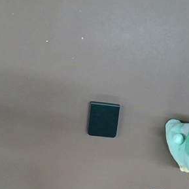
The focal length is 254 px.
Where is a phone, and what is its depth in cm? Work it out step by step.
Location: (103, 119)
Edge pixels: (101, 136), (105, 103)
Size in the image = √((105 − 101)² + (136 − 103)²) = 33 px
Physical size ≈ 8.6 cm
Depth = focal length × physical size ÷ size in the image = 254 × 8.6 ÷ 33 = 66.2 cm
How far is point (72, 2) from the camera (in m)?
0.57
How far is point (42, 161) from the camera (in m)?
0.65
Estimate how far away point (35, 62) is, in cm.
60.2
